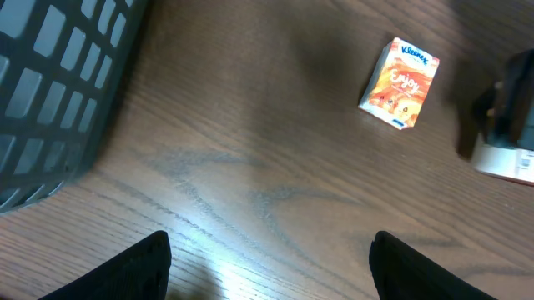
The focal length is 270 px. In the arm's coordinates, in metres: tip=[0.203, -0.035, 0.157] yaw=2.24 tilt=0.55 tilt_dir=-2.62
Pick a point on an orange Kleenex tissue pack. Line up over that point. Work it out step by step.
Orange Kleenex tissue pack: pixel (406, 66)
Spot straight below the gripper: (251, 201)
Error right in the picture ≈ 0.142 m
Error up in the picture ≈ 0.128 m
Picture right, in the arm's axes = (cos(yaw), sin(yaw)) = (cos(2.24), sin(2.24)) = (-0.620, 0.784)
Picture up, in the arm's axes = (-sin(yaw), cos(yaw)) = (-0.784, -0.620)
Move = error right × picture right + error up × picture up = 0.142 × (-0.620, 0.784) + 0.128 × (-0.784, -0.620) = (-0.188, 0.032) m
Target = tip + move = (0.203, -0.035) + (-0.188, 0.032) = (0.015, -0.003) m
Length of the move = √((-0.188)² + 0.032²) = 0.191 m
Lined up before moving (within 0.02 m)? 0.191 ≥ 0.02, so no
